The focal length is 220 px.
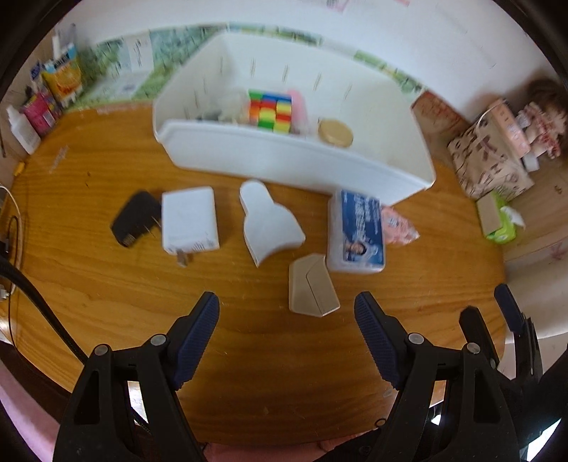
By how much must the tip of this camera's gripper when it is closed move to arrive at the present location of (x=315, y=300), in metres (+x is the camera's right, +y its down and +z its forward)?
(0.029, 0.024, 0.067)

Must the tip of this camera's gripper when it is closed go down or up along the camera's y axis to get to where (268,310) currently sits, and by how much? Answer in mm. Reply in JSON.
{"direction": "down", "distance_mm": 37}

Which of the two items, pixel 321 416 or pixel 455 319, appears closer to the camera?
pixel 321 416

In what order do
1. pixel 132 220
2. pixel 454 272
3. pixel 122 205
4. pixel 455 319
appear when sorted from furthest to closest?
pixel 454 272
pixel 455 319
pixel 122 205
pixel 132 220

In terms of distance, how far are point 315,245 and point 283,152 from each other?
0.347 ft

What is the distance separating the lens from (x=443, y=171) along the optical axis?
1.174 feet

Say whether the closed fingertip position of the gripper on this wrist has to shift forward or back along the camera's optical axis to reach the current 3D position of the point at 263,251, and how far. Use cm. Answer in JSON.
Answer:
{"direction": "forward", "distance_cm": 7.0}

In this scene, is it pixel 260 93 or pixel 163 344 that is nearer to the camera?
pixel 163 344

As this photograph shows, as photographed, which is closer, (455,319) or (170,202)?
(170,202)

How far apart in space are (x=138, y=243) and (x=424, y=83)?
1.722 feet

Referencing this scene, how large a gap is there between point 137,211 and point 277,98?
0.661 ft

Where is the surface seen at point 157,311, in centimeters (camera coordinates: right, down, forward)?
(-12.7, 7.3, 18.2)

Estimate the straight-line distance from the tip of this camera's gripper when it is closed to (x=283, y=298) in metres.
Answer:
0.088

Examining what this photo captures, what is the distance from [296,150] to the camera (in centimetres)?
18.3

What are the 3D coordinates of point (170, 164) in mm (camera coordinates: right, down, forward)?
(-140, -90, 231)

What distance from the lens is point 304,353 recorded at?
202 millimetres

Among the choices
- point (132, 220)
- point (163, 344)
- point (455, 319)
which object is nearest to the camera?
point (163, 344)

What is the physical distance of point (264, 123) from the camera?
0.216 metres

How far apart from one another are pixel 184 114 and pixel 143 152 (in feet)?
0.239

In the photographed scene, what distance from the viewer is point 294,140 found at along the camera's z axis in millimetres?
170

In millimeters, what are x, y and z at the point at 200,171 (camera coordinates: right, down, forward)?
(-100, -79, 236)

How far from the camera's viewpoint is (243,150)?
7.48 inches

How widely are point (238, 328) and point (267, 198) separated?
135 mm

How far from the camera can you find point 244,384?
179 mm

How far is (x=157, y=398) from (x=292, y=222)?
191 mm

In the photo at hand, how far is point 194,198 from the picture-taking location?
0.636 ft

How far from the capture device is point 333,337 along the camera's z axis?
213 mm
